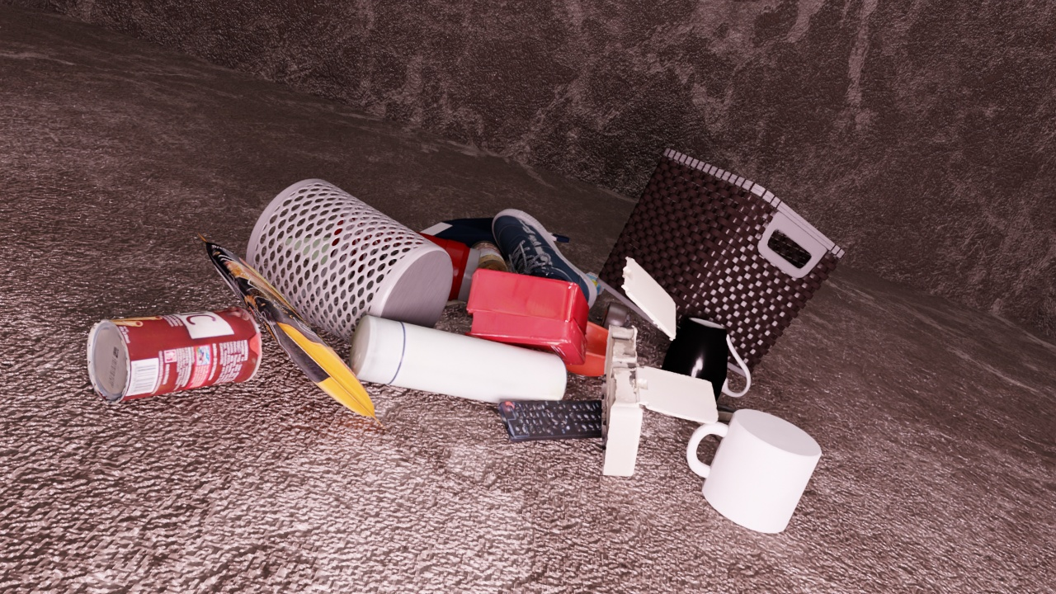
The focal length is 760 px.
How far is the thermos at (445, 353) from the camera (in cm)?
80.4
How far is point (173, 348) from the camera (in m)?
0.619
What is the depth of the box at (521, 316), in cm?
89.1
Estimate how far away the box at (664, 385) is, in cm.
75.7
